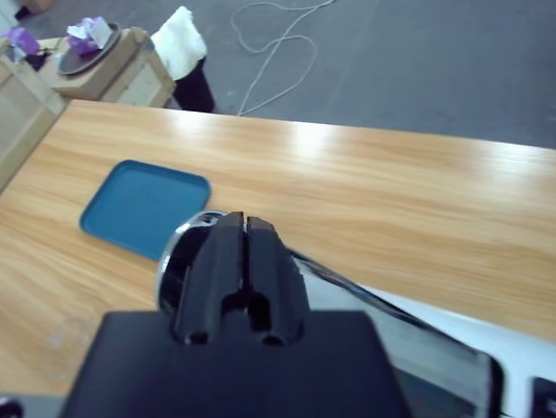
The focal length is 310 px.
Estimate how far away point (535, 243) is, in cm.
35.0
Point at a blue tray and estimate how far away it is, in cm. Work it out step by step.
Pixel: (142, 200)
Endpoints: (128, 248), (161, 167)
Size in the image = sqrt((161 - 128)^2 + (248 - 167)^2) = 87 px
Physical size ≈ 16.5 cm
Depth = focal length * physical size / size in the image = 310 * 16.5 / 87 = 58.8 cm
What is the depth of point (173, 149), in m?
0.602
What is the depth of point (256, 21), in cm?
207.2
